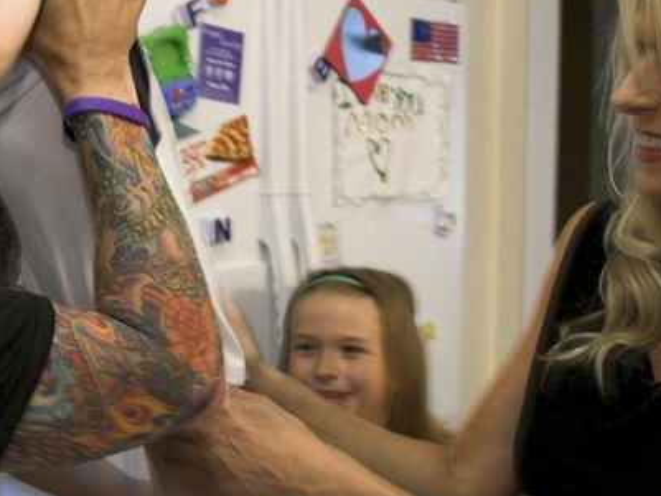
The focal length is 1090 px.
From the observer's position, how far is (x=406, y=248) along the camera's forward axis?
88.8 inches

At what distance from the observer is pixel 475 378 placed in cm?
263

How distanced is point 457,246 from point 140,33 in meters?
1.04

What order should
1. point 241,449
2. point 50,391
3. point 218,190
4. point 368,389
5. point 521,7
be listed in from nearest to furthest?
point 50,391 → point 241,449 → point 368,389 → point 218,190 → point 521,7

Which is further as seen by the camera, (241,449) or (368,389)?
(368,389)

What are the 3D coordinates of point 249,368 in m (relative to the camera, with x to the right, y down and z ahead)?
(-0.08, 0.12, 1.13)

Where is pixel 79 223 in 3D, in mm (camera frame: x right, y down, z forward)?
(-208, -20, 889)

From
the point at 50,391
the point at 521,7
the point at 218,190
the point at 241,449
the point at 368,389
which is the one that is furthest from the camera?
the point at 521,7

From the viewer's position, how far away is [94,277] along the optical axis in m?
0.82

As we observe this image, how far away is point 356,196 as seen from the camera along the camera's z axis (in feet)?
6.84

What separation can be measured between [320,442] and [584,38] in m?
2.04

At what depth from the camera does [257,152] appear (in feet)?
6.09

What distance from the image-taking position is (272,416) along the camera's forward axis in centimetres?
90

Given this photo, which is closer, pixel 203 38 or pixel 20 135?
pixel 20 135

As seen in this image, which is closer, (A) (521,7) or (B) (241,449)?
(B) (241,449)

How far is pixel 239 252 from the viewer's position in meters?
1.83

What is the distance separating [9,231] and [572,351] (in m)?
0.54

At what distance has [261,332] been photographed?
1860mm

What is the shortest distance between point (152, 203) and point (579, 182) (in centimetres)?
209

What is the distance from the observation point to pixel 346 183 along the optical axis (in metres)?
2.05

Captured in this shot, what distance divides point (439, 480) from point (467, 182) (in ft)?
4.98

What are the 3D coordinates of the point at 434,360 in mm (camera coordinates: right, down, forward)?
(212, 233, 2341)

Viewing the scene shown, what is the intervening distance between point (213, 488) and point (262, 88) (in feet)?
3.44
